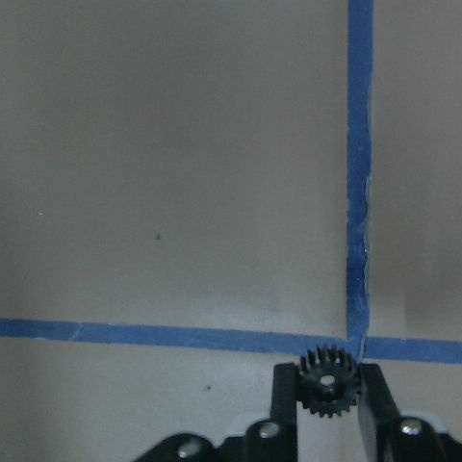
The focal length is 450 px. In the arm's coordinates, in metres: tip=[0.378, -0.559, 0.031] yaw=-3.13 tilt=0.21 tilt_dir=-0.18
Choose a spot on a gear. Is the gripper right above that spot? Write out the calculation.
Gear: at (328, 377)
Going straight down, the gripper lands at: (326, 392)
Offset right in the picture ≈ 0.002 m
Offset up in the picture ≈ 0.009 m
Picture right, in the arm's axes = (cos(yaw), sin(yaw)) = (cos(-3.13), sin(-3.13)) = (-1.000, -0.012)
Picture up, in the arm's axes = (-sin(yaw), cos(yaw)) = (0.012, -1.000)
Move = offset right × picture right + offset up × picture up = 0.002 × (-1.000, -0.012) + 0.009 × (0.012, -1.000) = (-0.002, -0.009) m
Goal = tip + move = (0.378, -0.559) + (-0.002, -0.009) = (0.376, -0.568) m
Length of the move = √((-0.002)² + (-0.009)²) = 0.009 m
Lined up (within 0.02 m)? 0.009 < 0.02, so yes
